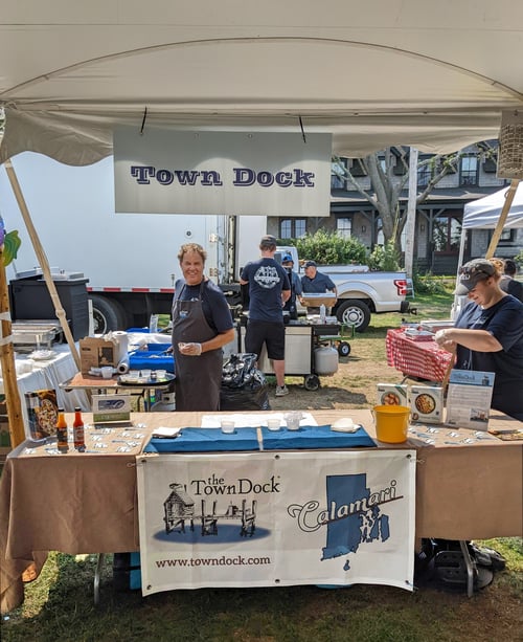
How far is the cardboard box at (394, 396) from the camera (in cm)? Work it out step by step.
Opposite edges: (376, 393), (408, 395)
Real size: about 16.1 cm
Apparent size = sqrt((408 - 376)^2 + (395 - 393)^2) = 32 px
Focal length: about 560 px
Distance = focal length * real size / apparent size = 560 * 16.1 / 32 = 281.8 cm
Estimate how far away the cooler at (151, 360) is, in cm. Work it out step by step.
Opposite edges: (128, 356), (174, 360)
Real size: about 37.5 cm
Apparent size = sqrt((174 - 128)^2 + (360 - 356)^2) = 46 px
Distance = focal length * real size / apparent size = 560 * 37.5 / 46 = 456.5 cm
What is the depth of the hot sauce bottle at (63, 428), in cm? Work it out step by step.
Opposite edges: (60, 409), (63, 452)
Real size: about 20.6 cm
Apparent size = sqrt((63 - 60)^2 + (452 - 409)^2) = 43 px
Distance = focal length * real size / apparent size = 560 * 20.6 / 43 = 268.3 cm
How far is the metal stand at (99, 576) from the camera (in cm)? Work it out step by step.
Opposite edges: (101, 553), (94, 603)
Real size: about 25.9 cm
Apparent size = sqrt((101 - 94)^2 + (603 - 553)^2) = 50 px
Distance = focal length * real size / apparent size = 560 * 25.9 / 50 = 290.1 cm
